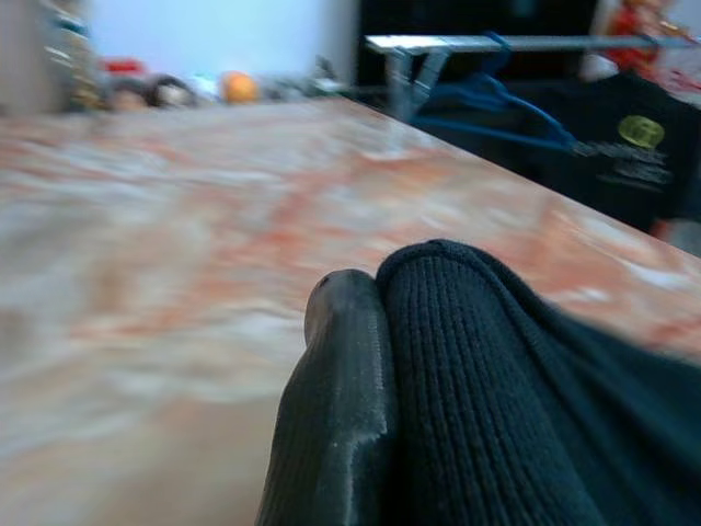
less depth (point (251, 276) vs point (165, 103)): point (251, 276)
